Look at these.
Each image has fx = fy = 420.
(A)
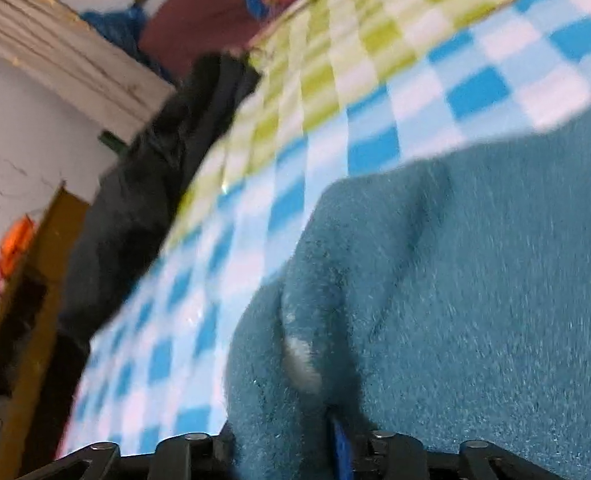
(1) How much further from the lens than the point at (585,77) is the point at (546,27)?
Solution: 5.3 centimetres.
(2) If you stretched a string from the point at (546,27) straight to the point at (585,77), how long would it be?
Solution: 8.7 centimetres.
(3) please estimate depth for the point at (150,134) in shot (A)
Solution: 83.2 centimetres.
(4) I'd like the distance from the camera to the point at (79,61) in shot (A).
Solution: 184.1 centimetres.
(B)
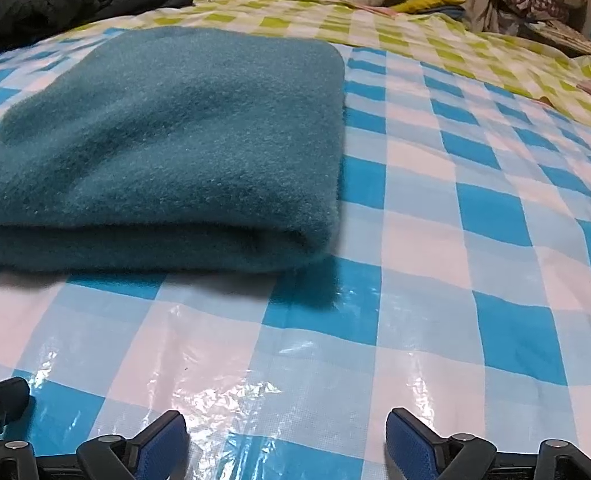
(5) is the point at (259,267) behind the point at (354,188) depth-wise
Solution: No.
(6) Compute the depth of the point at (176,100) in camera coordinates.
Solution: 22.3 centimetres.
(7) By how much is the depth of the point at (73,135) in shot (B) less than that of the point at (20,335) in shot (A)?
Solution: 83.8 centimetres.
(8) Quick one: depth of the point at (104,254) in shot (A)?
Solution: 69.1 centimetres.
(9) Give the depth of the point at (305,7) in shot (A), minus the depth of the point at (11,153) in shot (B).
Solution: 72.3 centimetres.
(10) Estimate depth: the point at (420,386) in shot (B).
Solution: 17.4 centimetres.
